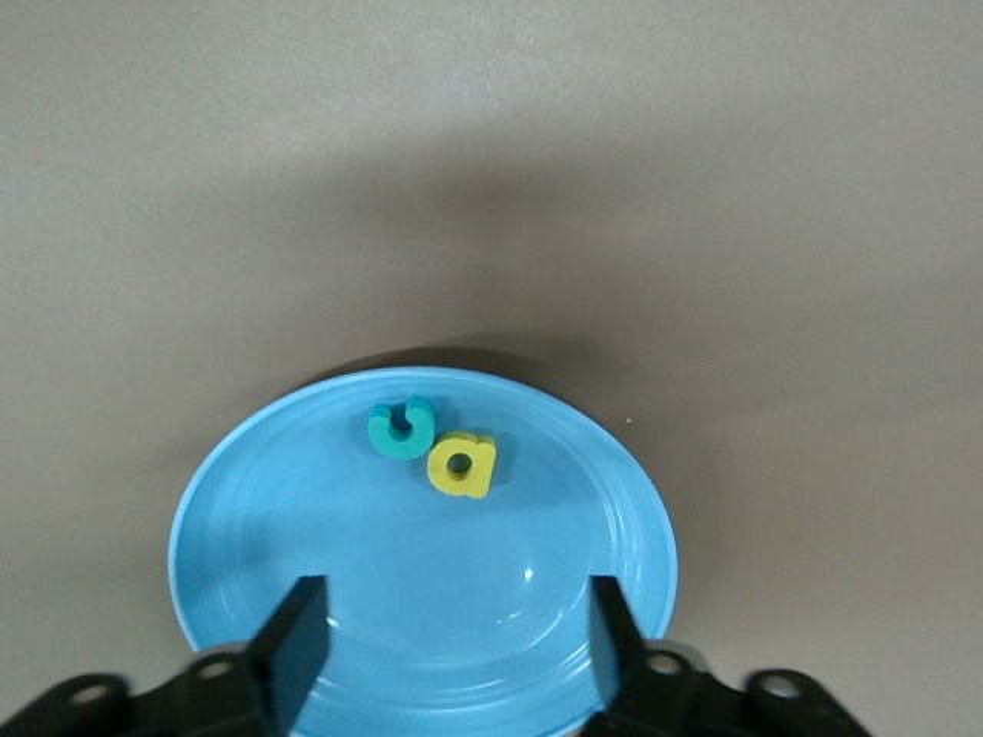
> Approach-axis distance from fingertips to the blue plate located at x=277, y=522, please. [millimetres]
77 millimetres
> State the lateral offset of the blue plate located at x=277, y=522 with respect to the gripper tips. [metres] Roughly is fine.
left 0.08 metres
